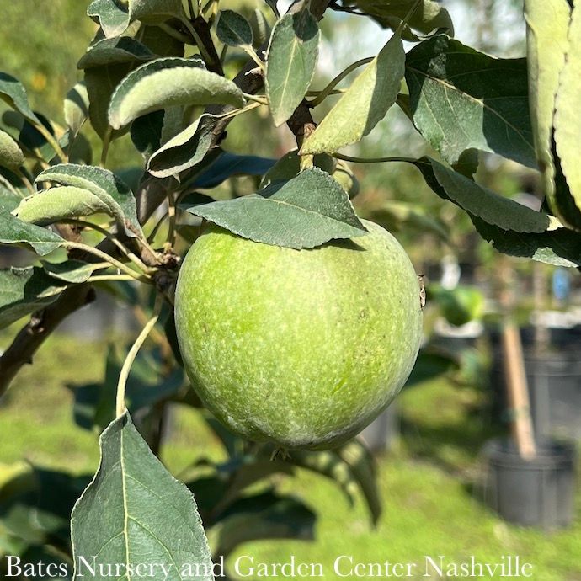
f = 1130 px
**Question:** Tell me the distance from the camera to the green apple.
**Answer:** Roughly 323mm from the viewpoint.

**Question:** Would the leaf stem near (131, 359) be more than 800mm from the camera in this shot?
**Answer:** no

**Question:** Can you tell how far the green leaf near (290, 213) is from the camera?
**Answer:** 326mm, roughly.

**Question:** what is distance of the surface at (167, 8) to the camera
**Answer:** It's about 342mm away.

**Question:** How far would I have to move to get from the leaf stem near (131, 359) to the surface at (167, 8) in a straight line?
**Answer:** Just about 107mm.

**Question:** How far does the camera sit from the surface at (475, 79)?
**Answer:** About 346mm.

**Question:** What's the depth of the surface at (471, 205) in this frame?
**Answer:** Estimated at 338mm.

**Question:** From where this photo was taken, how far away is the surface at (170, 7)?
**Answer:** 342mm, roughly.

